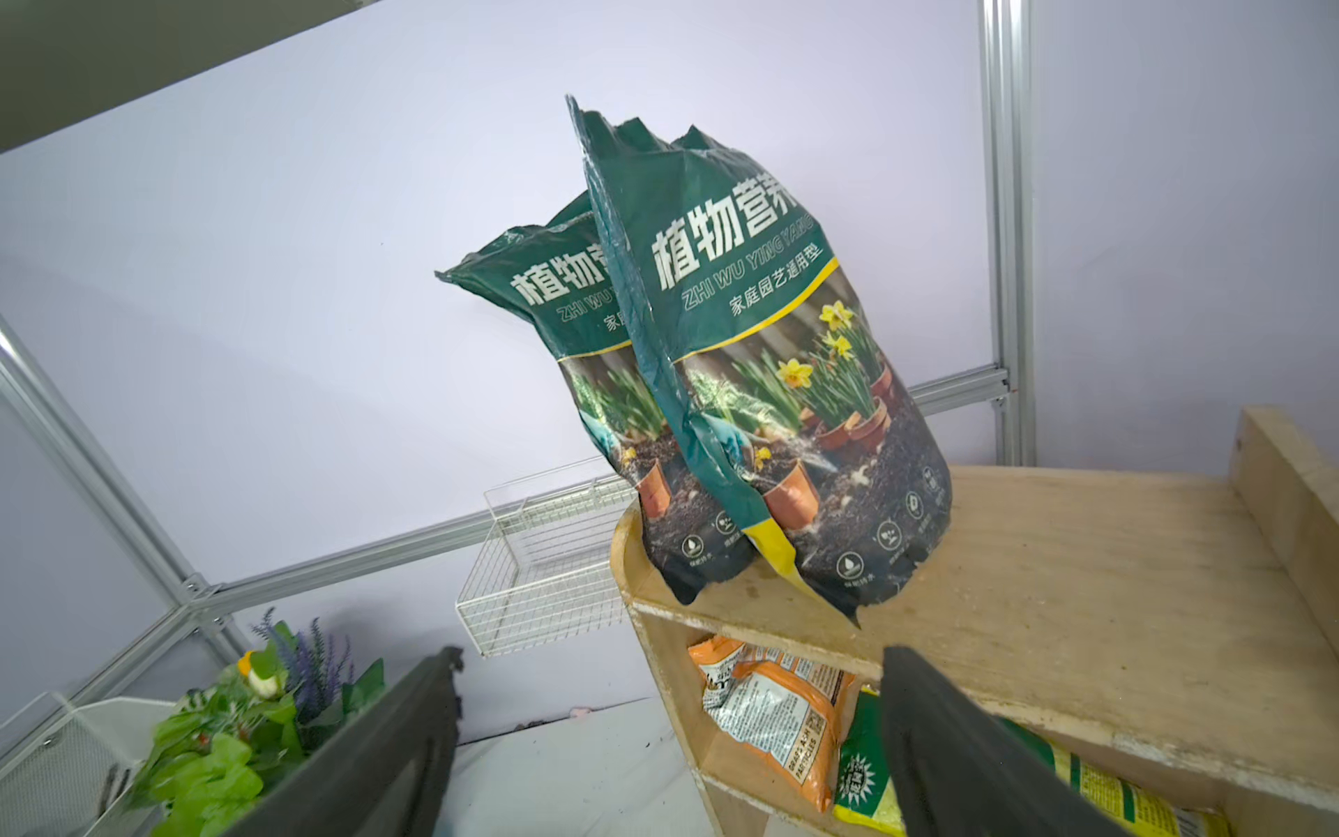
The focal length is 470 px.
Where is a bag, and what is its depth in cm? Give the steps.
Position in the image: (797, 423)
Endpoints: (638, 130), (889, 597)
Size in pixels = sqrt((889 - 638)^2 + (597 - 130)^2) = 530 px
Actual size: about 29.8 cm
Distance = focal length * actual size / size in pixels = 470 * 29.8 / 530 = 26.4 cm
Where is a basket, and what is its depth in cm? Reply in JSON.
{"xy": [546, 556], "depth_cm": 68.3}
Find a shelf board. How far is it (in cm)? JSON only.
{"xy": [1104, 602], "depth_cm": 26.7}
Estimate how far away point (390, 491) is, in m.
0.65
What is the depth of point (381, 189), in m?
0.52
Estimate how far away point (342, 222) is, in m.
0.53
